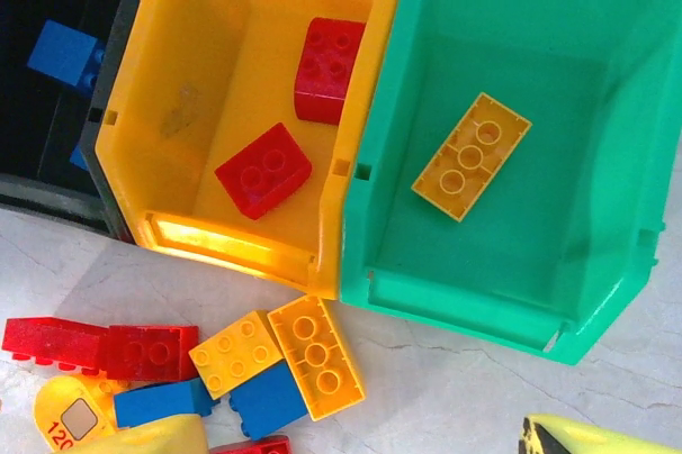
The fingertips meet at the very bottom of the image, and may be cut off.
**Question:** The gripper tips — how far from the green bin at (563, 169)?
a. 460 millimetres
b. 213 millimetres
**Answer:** b.

